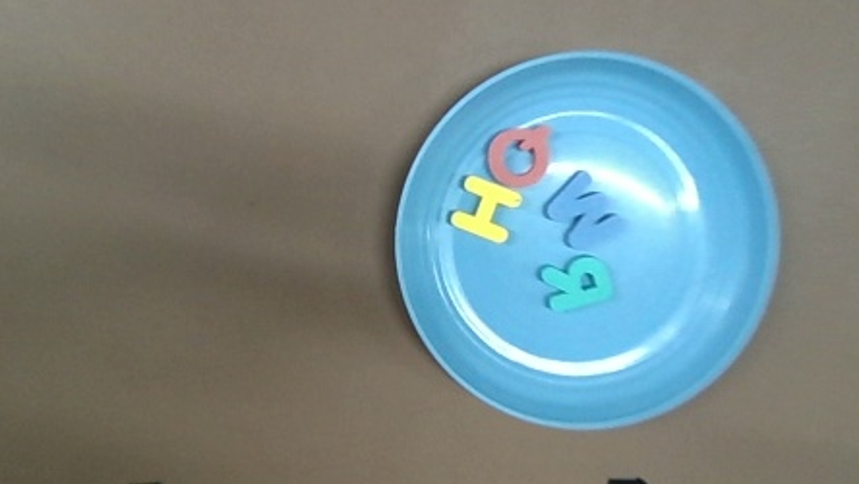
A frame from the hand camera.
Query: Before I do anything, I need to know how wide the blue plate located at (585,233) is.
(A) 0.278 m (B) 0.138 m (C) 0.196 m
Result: (C) 0.196 m
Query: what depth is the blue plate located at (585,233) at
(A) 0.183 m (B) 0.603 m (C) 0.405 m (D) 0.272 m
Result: (C) 0.405 m
